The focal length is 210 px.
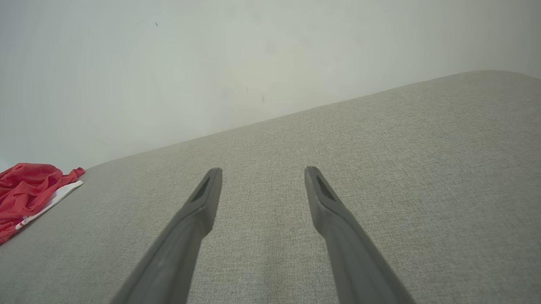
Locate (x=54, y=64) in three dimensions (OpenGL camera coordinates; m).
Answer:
(-0.615, 0.298, -0.555)

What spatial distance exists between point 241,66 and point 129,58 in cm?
30.1

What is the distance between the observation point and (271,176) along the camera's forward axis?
0.825ft

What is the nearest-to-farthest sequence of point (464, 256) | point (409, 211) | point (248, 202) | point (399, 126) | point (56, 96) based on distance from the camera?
point (464, 256) < point (409, 211) < point (248, 202) < point (399, 126) < point (56, 96)

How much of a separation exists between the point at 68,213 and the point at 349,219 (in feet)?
1.546

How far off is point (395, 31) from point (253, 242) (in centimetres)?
52.9

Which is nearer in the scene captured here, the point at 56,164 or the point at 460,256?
the point at 460,256

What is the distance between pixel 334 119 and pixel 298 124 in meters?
0.059

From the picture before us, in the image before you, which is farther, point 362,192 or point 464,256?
point 362,192

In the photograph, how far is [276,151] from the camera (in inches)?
11.60

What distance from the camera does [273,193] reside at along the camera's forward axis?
22.9 cm

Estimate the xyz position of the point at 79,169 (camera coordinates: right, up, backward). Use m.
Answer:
(-0.521, -0.003, -0.549)

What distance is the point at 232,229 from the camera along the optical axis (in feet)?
0.679

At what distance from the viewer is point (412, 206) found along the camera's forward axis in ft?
0.556

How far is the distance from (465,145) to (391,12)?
1.241ft

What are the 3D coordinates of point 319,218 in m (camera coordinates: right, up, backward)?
(0.020, -0.021, -0.086)

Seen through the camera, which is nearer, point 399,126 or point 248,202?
point 248,202

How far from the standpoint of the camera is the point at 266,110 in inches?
22.60

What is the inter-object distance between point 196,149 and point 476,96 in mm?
447

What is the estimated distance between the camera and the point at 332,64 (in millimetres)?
490

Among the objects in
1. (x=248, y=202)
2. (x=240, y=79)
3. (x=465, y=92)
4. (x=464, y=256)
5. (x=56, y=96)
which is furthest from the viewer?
(x=56, y=96)

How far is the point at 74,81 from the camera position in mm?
579

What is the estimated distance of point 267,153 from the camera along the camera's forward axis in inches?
11.65
